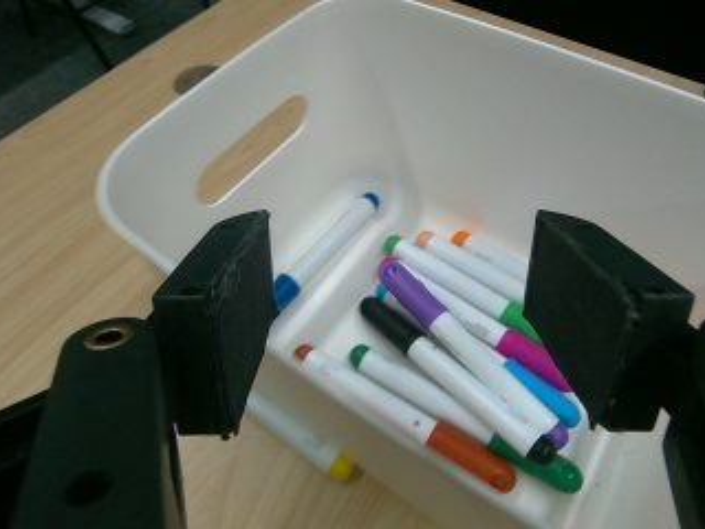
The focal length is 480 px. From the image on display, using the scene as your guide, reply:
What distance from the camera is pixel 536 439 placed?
0.758 feet

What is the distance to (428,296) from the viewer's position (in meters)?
0.278

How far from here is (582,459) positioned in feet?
0.814

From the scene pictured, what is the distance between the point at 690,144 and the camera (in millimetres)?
198

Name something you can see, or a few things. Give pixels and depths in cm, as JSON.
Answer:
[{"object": "yellow cap", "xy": [342, 468], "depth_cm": 24.5}, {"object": "blue-capped marker", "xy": [327, 247], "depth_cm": 31.7}, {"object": "purple marker", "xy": [448, 325], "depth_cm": 27.0}]

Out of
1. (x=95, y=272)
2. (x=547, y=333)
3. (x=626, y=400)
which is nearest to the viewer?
(x=626, y=400)

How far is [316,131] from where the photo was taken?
28.1 centimetres

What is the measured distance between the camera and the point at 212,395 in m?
0.081

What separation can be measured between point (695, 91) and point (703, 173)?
0.270m

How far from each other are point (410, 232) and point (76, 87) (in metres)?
1.619

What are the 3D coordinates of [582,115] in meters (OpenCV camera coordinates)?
(0.109, -0.070, 0.220)

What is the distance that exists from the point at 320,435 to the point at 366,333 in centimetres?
7.3

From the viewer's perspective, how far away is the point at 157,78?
456 millimetres

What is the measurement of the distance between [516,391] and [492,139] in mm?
136

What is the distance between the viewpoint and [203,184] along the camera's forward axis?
0.375m

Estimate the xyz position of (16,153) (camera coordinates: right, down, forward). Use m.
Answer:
(-0.279, -0.093, 0.408)

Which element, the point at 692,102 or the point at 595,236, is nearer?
the point at 595,236

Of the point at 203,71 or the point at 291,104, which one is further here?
the point at 203,71
